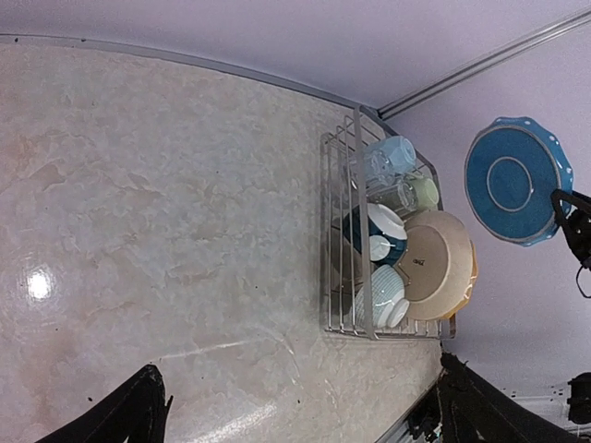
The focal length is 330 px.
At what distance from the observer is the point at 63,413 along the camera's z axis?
22.6 centimetres

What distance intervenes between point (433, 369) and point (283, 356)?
1.607ft

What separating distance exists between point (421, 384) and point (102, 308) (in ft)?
2.216

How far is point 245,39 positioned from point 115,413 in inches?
21.92

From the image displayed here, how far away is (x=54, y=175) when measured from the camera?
0.287m

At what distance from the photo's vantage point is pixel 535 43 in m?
0.569

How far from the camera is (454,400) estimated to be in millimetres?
79

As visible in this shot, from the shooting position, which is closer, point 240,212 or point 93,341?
point 93,341

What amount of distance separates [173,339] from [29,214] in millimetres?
211

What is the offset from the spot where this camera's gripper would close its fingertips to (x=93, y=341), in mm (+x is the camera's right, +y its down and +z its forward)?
(-209, 71, 180)

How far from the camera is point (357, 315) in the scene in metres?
0.451

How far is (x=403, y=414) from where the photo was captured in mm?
580

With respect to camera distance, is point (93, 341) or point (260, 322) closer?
point (93, 341)

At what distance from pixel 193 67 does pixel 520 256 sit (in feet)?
2.670

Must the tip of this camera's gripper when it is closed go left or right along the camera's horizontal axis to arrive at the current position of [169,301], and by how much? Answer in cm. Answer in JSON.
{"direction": "left", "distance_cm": 14.6}

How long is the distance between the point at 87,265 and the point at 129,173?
4.76 inches

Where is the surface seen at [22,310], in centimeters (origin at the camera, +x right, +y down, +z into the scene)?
(-26.7, 8.6, 23.1)

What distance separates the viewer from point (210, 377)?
13.78 inches

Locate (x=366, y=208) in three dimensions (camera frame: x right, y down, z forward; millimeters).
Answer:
(101, -21, 468)

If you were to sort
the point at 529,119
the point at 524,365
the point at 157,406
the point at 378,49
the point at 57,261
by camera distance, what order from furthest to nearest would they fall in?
the point at 524,365 > the point at 378,49 > the point at 529,119 > the point at 57,261 > the point at 157,406

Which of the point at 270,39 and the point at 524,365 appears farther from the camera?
the point at 524,365

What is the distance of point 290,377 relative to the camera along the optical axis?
1.404ft

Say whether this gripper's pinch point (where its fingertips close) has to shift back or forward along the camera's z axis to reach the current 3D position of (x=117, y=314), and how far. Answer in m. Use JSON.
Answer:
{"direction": "forward", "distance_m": 0.207}

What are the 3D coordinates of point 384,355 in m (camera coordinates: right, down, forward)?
(0.171, 0.260, 0.586)

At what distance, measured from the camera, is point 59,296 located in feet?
0.862

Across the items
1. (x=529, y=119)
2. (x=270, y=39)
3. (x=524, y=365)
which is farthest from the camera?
(x=524, y=365)

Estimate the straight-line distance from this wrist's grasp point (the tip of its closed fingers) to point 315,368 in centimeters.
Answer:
40.7
